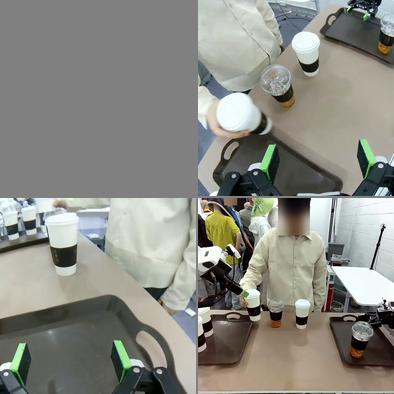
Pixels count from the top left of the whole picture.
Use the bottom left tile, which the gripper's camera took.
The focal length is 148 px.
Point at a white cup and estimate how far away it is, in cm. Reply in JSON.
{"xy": [62, 243], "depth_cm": 35.4}
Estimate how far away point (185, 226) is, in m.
0.34
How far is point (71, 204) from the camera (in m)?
0.59
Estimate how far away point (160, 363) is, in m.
0.21
